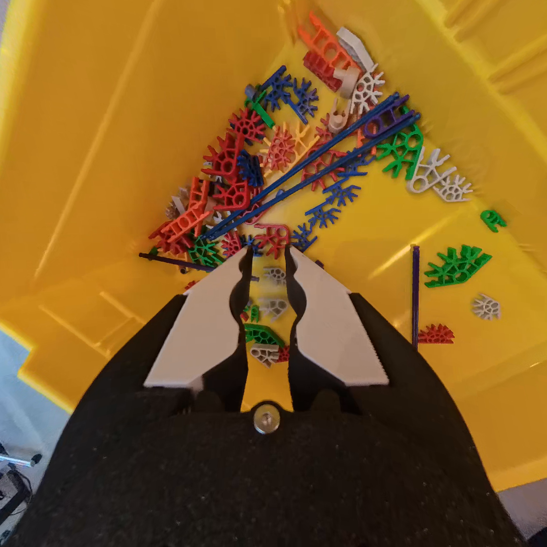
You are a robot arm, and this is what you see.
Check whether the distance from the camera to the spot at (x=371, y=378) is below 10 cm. Yes
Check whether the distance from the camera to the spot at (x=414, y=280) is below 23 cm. Yes
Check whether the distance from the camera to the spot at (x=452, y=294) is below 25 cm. Yes
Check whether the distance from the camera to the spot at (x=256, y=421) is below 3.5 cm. No
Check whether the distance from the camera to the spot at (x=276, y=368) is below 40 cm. Yes
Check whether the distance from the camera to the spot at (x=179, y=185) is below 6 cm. No
